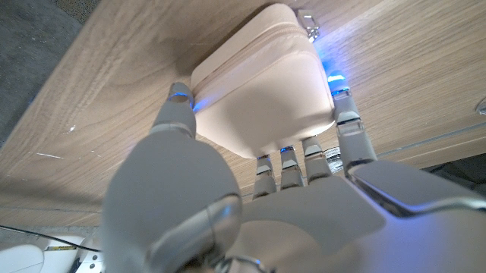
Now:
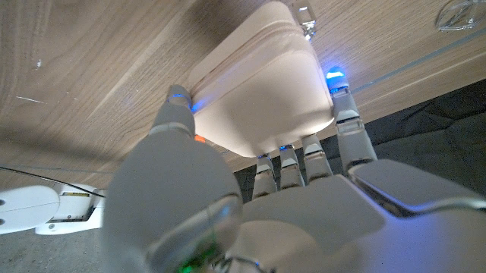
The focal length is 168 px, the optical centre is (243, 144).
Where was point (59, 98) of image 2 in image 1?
[82, 155]
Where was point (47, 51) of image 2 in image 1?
[85, 119]
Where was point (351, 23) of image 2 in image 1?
[393, 105]
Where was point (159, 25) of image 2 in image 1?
hidden
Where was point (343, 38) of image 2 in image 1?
[382, 116]
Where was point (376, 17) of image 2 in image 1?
[418, 102]
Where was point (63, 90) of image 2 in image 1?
[88, 149]
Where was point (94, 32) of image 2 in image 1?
[140, 106]
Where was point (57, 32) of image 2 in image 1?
[102, 104]
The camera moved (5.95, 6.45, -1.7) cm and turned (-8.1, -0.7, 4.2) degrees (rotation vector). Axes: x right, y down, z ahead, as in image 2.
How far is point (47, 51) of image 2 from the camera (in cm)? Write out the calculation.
Same point in image 1: (85, 119)
Lens distortion: small, but non-square pixels can throw off triangulation
Depth ~ 20.4 cm
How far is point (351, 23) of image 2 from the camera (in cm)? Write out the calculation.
Same point in image 1: (393, 105)
Lens distortion: small, but non-square pixels can throw off triangulation
Depth ~ 25.7 cm
